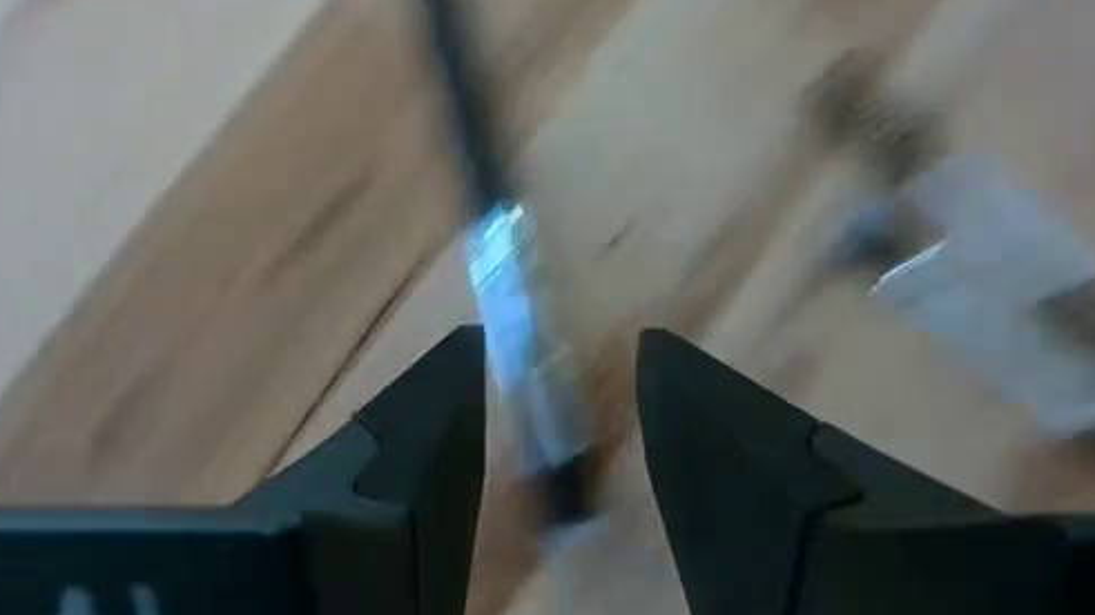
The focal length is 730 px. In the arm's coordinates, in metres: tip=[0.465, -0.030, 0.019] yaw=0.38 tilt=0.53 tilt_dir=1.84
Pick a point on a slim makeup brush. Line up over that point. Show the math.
Slim makeup brush: at (498, 290)
Going straight down, the gripper lands at: (564, 368)
Error right in the image: about -0.011 m
Error up in the image: about 0.013 m
Image right, in the arm's axes = (cos(yaw), sin(yaw)) = (cos(0.38), sin(0.38)) = (0.929, 0.371)
Image up, in the arm's axes = (-sin(yaw), cos(yaw)) = (-0.371, 0.929)
Move = error right * image right + error up * image up = -0.011 * (0.929, 0.371) + 0.013 * (-0.371, 0.929) = (-0.015, 0.008) m
Target = tip + move = (0.465, -0.030) + (-0.015, 0.008) = (0.450, -0.022) m
Distance to move = sqrt((-0.015)^2 + 0.008^2) = 0.017 m
Lined up already (within 0.02 m)? 0.017 < 0.02, so yes
